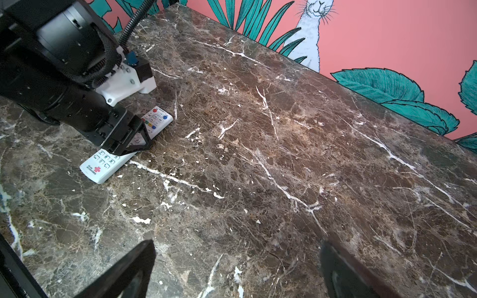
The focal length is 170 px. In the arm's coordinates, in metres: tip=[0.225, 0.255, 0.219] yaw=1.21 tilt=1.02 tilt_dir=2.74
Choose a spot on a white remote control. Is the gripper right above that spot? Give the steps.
White remote control: at (103, 164)
Going straight down, the gripper lands at: (225, 258)
Gap right in the image ≈ -0.230 m
Gap up in the image ≈ 0.143 m
Image right, in the arm's axes = (cos(yaw), sin(yaw)) = (cos(1.21), sin(1.21)) = (0.353, 0.936)
Image up, in the arm's axes = (-sin(yaw), cos(yaw)) = (-0.936, 0.353)
Move = gap right × image right + gap up × image up = -0.230 × (0.353, 0.936) + 0.143 × (-0.936, 0.353) = (-0.215, -0.165) m
New position = tip + move = (0.225, 0.255) + (-0.215, -0.165) = (0.010, 0.090) m
Distance to move = √((-0.215)² + (-0.165)²) = 0.271 m
Lined up (within 0.02 m)? 0.271 ≥ 0.02, so no
